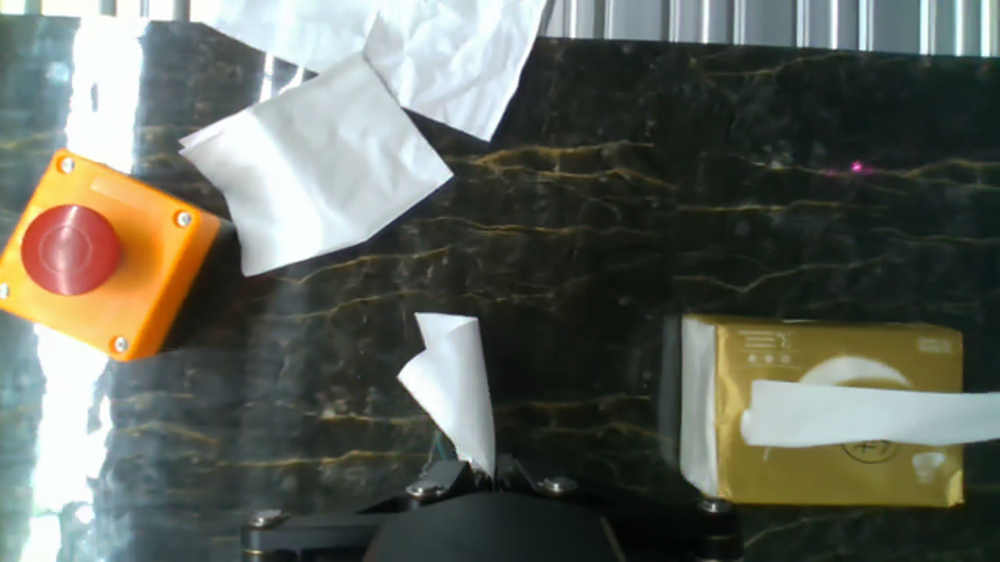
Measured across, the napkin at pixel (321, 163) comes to 11.1 cm.
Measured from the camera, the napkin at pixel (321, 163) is 38.2 cm away.
